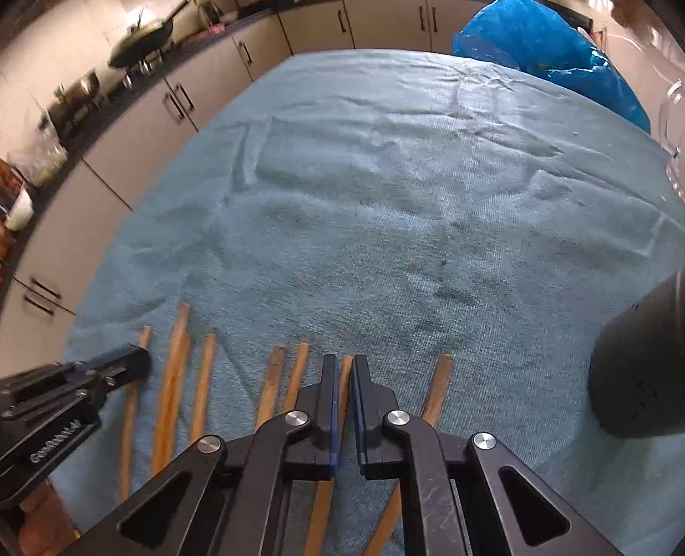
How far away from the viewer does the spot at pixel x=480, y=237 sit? 14.8 centimetres
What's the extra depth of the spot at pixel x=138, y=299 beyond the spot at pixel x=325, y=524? 8.3 centimetres
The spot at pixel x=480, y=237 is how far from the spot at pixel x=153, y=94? 102.6 centimetres
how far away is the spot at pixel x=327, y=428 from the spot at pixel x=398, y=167 17.1 centimetres
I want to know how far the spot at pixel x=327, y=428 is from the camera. 7.3 centimetres
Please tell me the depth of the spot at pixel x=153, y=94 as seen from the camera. 61.2 centimetres
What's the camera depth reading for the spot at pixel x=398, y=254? 15.3 centimetres
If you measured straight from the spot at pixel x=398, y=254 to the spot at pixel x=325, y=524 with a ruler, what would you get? 14.8 centimetres
